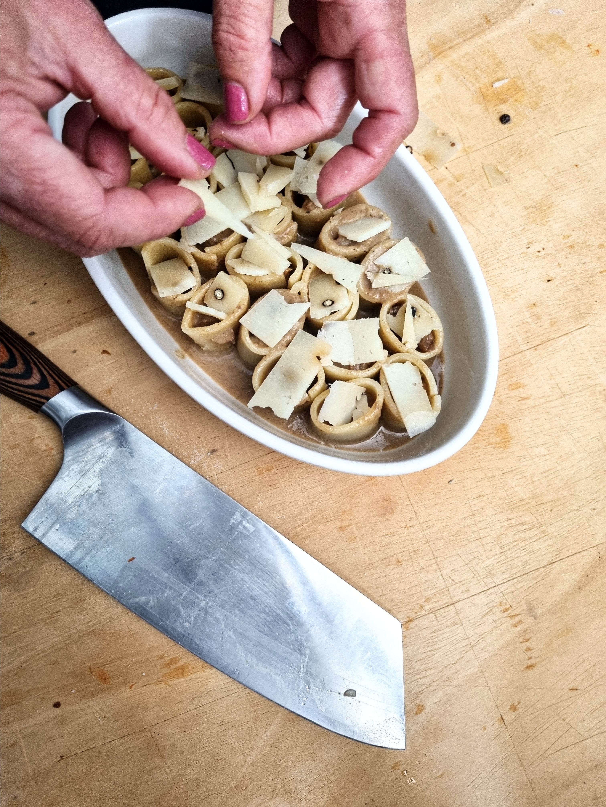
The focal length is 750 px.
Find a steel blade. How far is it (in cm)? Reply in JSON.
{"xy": [216, 578], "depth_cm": 31.1}
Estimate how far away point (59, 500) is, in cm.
31.0
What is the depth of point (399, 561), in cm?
32.7
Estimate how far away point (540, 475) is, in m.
0.336
